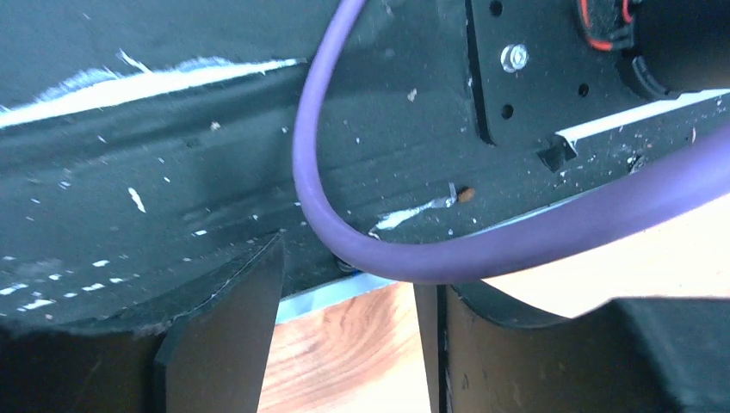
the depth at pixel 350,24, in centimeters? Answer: About 13 cm.
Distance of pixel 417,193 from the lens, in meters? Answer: About 0.18 m.
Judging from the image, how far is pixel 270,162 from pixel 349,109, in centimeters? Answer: About 4 cm.
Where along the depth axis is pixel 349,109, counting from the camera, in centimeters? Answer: About 14 cm.
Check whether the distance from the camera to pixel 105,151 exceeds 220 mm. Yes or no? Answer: No.
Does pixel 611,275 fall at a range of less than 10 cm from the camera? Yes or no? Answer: No.
